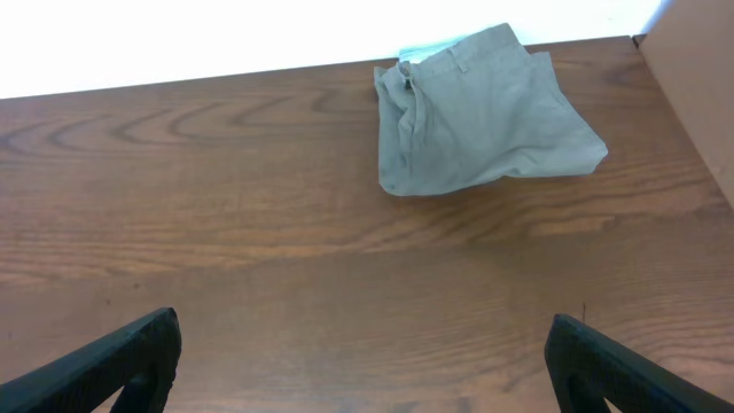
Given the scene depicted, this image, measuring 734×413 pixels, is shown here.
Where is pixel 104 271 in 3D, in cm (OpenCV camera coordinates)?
(-35.3, 9.1, 50.3)

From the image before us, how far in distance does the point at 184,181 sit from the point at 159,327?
0.527 m

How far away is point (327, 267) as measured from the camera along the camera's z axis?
0.488 metres

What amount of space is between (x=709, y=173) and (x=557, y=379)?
0.620 metres

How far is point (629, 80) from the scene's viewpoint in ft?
1.972

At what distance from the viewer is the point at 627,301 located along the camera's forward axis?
0.450 meters

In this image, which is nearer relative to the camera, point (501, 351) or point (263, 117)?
point (501, 351)

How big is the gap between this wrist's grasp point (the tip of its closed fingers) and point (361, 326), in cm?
37.6

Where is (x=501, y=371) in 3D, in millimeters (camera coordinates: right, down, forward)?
(158, 190, 424)

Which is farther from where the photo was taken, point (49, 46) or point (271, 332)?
point (49, 46)

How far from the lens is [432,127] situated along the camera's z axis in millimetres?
524

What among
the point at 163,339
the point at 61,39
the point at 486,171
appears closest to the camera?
the point at 163,339

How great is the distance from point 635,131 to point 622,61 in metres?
0.146

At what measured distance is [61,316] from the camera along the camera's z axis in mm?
479

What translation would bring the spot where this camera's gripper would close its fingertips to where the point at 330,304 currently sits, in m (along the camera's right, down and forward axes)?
(-0.041, 0.090, 0.373)

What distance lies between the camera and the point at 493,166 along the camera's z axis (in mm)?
486

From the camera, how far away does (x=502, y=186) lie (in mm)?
526

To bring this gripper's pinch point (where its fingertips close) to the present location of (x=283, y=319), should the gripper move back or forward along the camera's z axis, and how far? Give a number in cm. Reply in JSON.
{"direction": "forward", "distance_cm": 36.7}

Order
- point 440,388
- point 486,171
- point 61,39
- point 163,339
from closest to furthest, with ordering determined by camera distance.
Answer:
point 163,339 → point 440,388 → point 486,171 → point 61,39

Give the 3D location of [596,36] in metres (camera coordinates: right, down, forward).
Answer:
(0.405, -0.293, 0.639)

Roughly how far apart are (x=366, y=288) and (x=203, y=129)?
372mm

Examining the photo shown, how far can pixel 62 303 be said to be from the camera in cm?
48.7

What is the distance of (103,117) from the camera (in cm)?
62.4

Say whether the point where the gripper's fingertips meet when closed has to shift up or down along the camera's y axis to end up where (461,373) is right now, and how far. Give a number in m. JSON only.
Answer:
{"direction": "down", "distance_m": 0.158}

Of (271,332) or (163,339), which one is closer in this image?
(163,339)

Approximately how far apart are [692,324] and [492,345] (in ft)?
0.779

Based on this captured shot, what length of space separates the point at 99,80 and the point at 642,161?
883 mm
